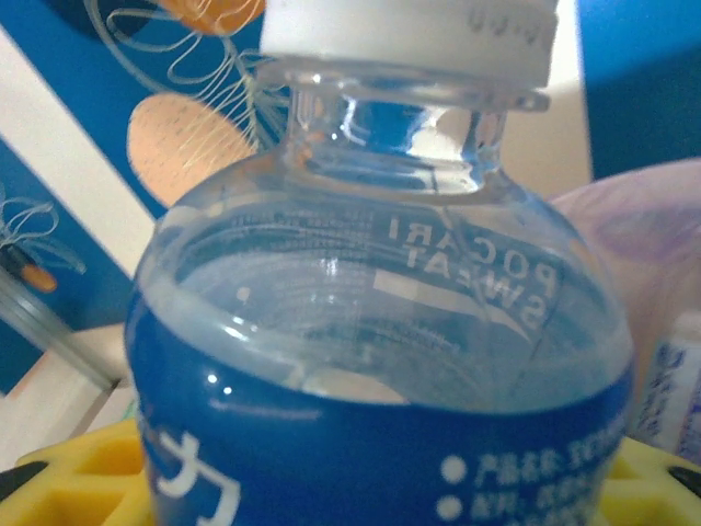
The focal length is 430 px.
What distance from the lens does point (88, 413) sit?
2.810 feet

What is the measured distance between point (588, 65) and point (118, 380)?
97.8 cm

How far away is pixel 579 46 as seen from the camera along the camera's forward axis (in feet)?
1.191

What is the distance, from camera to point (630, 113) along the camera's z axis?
389mm

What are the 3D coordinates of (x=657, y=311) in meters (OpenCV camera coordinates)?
(0.221, 0.035, 0.305)

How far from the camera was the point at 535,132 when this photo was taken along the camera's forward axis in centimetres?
41.8

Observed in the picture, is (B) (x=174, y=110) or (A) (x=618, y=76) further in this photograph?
(B) (x=174, y=110)

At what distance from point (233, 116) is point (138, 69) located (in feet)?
0.362

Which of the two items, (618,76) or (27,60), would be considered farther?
(27,60)

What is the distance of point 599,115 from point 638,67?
0.151ft

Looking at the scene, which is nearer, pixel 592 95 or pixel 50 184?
pixel 592 95

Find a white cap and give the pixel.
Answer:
(408, 38)

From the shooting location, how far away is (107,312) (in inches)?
30.31

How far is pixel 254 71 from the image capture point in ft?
1.424

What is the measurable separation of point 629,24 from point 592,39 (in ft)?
0.088

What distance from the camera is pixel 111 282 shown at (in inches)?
27.97

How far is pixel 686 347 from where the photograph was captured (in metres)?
0.276

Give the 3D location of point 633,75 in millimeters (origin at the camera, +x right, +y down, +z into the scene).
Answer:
(247, -163, 369)
